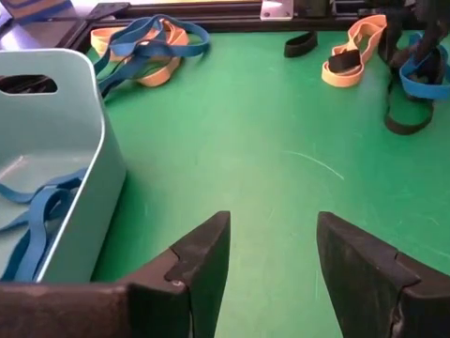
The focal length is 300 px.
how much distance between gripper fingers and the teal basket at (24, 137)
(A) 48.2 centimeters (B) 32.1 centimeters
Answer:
(B)
